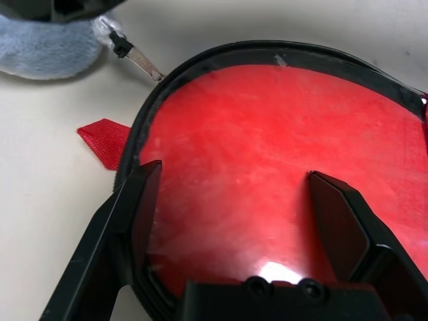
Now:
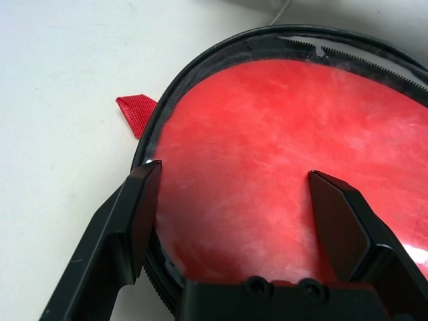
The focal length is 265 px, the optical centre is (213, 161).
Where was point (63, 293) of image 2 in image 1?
on the gripper
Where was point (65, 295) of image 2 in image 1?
on the gripper
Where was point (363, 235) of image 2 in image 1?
on the gripper
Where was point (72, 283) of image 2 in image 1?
on the gripper
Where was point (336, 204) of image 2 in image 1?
on the gripper
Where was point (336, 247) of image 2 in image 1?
on the gripper
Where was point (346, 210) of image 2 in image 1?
on the gripper
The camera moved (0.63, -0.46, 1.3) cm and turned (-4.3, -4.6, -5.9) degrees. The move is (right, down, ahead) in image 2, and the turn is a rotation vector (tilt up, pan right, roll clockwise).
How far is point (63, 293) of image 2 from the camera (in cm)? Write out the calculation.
In image 1: it moves with the camera, so can't triangulate
Depth ~ 6.0 cm
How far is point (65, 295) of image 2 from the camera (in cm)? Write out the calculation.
In image 1: it moves with the camera, so can't triangulate
Depth ~ 6.0 cm
